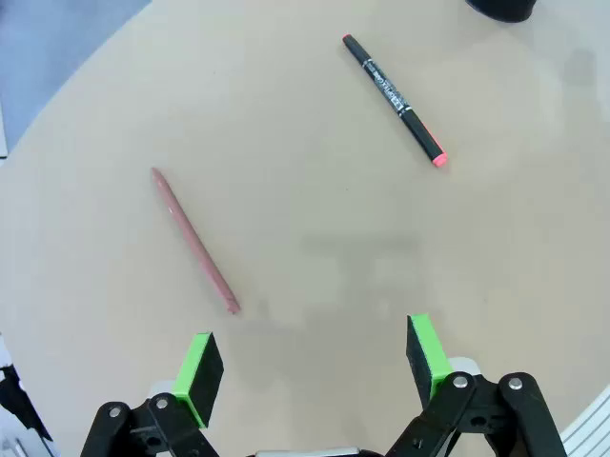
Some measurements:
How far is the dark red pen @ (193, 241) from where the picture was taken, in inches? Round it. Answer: Its depth is about 11 inches.
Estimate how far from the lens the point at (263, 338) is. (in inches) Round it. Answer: Looks like 10 inches.
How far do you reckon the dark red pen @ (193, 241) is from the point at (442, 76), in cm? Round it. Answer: My estimate is 25 centimetres.
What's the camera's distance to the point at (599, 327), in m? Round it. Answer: It's about 0.21 metres away.
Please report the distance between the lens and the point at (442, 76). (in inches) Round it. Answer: It's 10 inches away.
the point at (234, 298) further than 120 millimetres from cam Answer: yes
